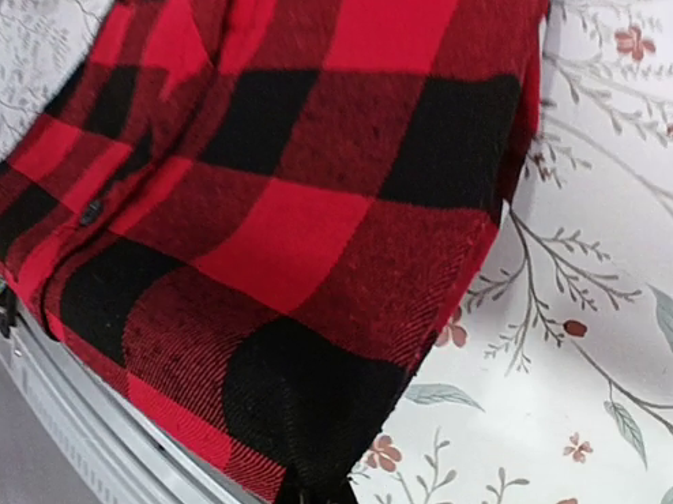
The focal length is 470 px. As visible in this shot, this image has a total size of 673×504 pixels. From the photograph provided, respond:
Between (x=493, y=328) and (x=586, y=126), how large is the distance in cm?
7.8

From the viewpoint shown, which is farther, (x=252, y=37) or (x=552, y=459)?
(x=252, y=37)

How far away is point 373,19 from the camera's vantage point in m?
0.150

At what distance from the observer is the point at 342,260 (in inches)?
5.48

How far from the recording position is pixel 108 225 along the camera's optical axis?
17.5 cm

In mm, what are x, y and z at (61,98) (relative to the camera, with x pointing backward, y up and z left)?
(-241, 95, 169)

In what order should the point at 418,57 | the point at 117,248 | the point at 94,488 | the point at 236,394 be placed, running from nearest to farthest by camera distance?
the point at 236,394 < the point at 418,57 < the point at 117,248 < the point at 94,488

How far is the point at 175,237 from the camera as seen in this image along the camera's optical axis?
160mm

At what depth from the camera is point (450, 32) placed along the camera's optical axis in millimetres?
138

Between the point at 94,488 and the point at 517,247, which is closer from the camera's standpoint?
the point at 517,247

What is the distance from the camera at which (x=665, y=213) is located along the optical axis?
0.412 feet

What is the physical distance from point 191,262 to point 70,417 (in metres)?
0.279

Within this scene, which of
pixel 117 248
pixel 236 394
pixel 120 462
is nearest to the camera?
pixel 236 394

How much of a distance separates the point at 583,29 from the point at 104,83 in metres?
0.239

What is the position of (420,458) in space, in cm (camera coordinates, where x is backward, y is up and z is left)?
(-17.4, -8.3, -3.5)

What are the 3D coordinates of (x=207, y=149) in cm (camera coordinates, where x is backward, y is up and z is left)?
(-17.5, 4.0, 5.0)

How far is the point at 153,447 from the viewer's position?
26.5cm

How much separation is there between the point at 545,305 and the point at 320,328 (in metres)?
0.079

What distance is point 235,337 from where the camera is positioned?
0.121 m

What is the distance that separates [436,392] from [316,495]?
10.1 cm

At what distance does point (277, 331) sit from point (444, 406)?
3.21 inches

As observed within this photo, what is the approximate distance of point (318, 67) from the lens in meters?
0.158

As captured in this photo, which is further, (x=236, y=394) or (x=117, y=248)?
(x=117, y=248)
